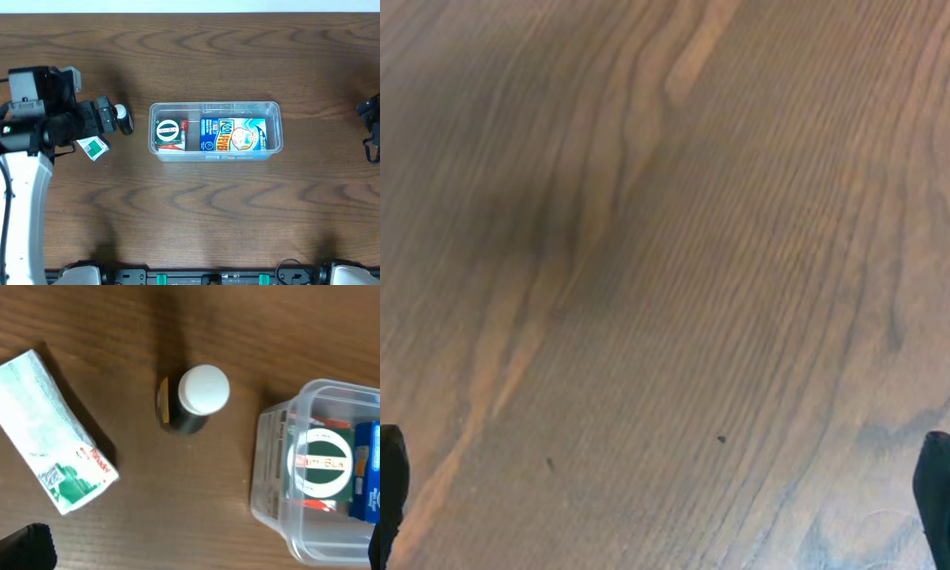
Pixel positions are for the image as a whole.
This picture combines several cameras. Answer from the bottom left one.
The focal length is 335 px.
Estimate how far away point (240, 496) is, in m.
0.32
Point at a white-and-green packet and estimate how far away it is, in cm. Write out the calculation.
Location: (45, 446)
Endpoints: (0, 365), (93, 499)
Size in pixels = √((93 - 0)² + (499 - 365)²) = 163 px
Physical size ≈ 12.0 cm
Distance = focal length · physical size / size in pixels = 335 · 12.0 / 163 = 24.7 cm
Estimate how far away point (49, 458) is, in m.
0.25
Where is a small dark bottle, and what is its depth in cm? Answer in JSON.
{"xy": [199, 396], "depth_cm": 20.0}
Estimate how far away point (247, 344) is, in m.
0.33
